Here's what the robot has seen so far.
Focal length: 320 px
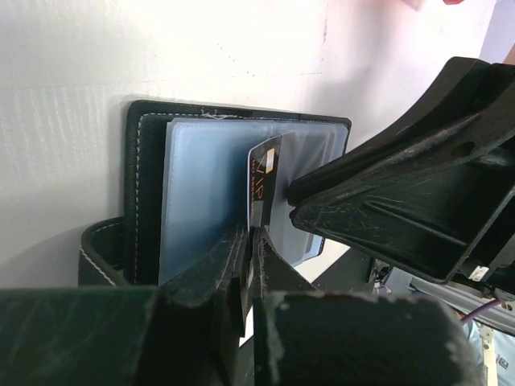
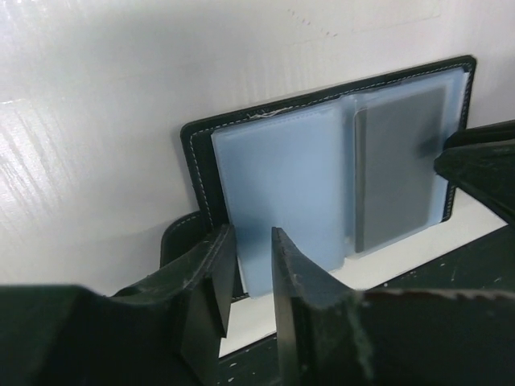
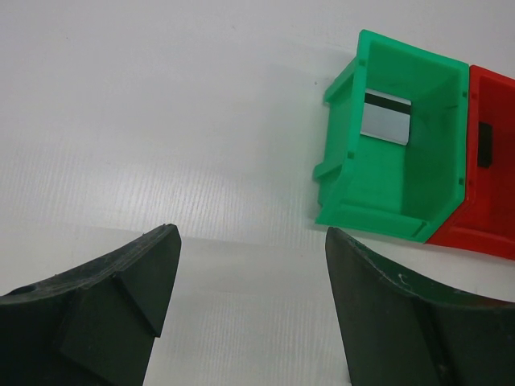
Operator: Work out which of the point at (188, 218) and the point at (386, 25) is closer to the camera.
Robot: Looks like the point at (188, 218).
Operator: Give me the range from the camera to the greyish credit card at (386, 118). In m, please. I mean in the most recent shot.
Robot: The depth is 0.360 meters.
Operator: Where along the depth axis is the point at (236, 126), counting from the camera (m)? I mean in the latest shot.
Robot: Somewhere near 0.332 meters.
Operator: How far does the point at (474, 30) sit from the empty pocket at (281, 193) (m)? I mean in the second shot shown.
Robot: roughly 0.129 meters
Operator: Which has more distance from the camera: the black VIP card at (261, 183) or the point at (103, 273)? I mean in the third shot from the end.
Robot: I think the black VIP card at (261, 183).
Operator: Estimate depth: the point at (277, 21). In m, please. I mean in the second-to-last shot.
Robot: Looks like 0.120 meters.
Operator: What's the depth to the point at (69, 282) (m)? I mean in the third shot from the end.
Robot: It's about 0.104 meters away.
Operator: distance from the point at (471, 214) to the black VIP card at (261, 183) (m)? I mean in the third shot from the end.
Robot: Just about 0.098 meters.
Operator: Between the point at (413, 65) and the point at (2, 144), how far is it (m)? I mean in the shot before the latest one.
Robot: My estimate is 0.176 meters.
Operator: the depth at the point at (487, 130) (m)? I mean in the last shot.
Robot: It's roughly 0.390 meters from the lens.
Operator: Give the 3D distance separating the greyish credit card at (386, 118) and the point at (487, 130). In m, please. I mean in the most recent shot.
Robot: About 0.142 meters apart.
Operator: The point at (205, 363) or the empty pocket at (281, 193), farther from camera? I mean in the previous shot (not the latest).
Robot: The empty pocket at (281, 193) is more distant.
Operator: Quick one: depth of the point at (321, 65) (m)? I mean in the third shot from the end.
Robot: Somewhere near 0.177 meters.
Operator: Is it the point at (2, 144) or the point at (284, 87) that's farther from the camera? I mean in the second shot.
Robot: the point at (284, 87)
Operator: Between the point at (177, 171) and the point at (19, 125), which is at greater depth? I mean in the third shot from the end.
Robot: The point at (177, 171) is further away.
